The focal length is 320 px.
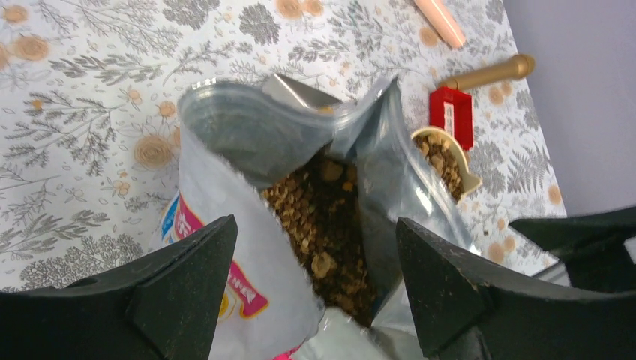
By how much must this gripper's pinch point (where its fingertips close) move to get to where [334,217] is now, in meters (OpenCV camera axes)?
(0.016, 0.012, 0.146)

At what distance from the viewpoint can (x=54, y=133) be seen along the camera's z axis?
1.112 feet

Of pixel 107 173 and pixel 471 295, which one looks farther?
pixel 107 173

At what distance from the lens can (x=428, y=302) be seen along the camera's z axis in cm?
10.5

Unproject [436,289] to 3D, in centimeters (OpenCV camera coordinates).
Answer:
(3.6, 3.3, 9.8)

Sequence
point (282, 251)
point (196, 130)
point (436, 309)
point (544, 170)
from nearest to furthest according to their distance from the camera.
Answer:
point (436, 309), point (282, 251), point (196, 130), point (544, 170)

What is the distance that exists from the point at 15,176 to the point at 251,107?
295 millimetres

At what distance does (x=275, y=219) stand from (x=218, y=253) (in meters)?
0.035

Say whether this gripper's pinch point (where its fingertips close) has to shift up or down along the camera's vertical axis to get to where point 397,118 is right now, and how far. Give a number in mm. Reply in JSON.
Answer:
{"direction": "up", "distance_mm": 54}

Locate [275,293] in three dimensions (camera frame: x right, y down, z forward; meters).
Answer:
(-0.022, 0.054, 0.159)

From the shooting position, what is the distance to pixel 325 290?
28.7 cm

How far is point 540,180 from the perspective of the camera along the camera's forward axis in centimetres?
64.5

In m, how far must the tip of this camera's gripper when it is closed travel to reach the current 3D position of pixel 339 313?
0.043

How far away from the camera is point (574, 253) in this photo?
29.3 cm

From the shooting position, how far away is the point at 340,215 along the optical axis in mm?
298

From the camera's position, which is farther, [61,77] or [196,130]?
[61,77]

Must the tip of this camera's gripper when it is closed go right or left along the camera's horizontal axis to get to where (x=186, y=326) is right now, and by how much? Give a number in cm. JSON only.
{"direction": "left", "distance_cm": 3.7}

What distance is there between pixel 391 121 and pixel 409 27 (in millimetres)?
476

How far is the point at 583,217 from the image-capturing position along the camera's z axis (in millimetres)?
274

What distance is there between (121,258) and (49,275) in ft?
0.207

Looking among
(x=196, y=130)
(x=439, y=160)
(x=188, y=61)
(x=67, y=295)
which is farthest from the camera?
(x=439, y=160)

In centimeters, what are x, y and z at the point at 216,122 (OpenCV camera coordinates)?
(-6.5, -3.8, 20.2)

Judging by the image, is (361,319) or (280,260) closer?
(280,260)

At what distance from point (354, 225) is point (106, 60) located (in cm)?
34.0

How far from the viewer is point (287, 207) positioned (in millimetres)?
283

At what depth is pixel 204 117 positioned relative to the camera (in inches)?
7.61
